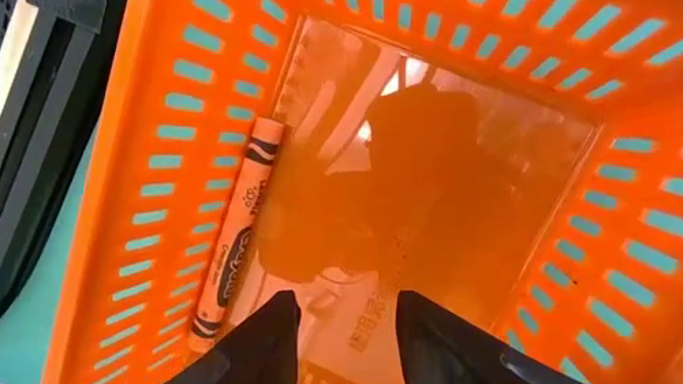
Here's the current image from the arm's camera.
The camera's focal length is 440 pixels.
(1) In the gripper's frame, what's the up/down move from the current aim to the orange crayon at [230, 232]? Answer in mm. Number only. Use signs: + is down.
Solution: -10
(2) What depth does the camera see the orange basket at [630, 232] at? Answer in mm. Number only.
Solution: 93
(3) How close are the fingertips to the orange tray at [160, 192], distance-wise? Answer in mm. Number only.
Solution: 54
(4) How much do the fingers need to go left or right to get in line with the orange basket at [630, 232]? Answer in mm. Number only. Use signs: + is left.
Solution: -59
